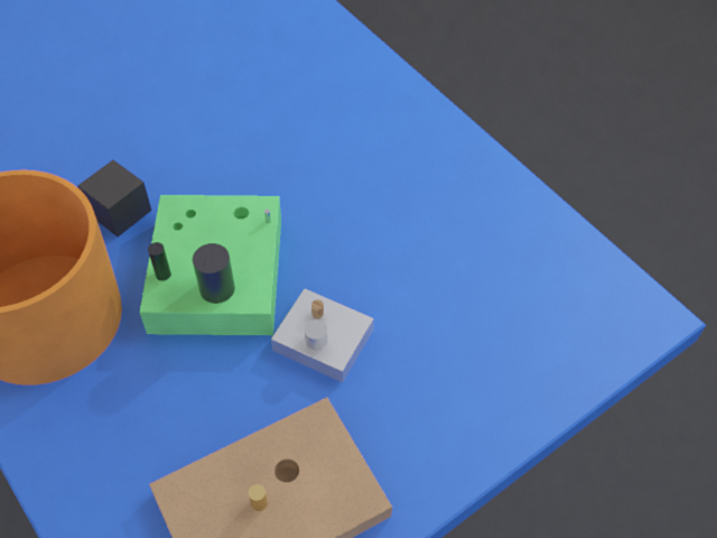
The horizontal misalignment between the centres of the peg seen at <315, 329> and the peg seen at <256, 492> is 14.4 cm.
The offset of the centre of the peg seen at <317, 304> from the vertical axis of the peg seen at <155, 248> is 13.4 cm.
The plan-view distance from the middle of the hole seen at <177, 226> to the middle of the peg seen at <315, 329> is 16.3 cm.
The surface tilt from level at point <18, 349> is 88°.
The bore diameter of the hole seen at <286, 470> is 1.9 cm.
